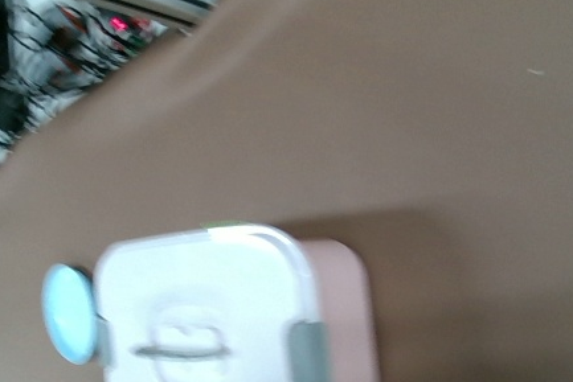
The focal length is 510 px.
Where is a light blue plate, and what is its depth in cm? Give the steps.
Location: (68, 290)
Edges: (66, 266), (72, 363)
Size in the image = √((72 − 66)² + (363 − 266)²) = 97 px
Physical size ≈ 18.2 cm
Distance from the camera = focal length × physical size ÷ size in the image = 510 × 18.2 ÷ 97 = 95.7 cm
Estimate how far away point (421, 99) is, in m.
0.504
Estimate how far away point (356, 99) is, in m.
0.551
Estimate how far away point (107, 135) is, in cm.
85.6
